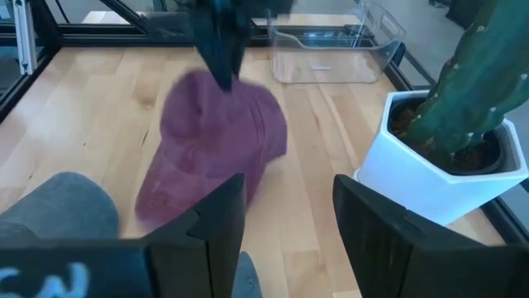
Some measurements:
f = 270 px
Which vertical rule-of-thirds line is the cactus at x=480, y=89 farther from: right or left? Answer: Left
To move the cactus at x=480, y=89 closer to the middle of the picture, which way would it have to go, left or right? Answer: Left
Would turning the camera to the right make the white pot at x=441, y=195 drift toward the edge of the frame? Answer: No
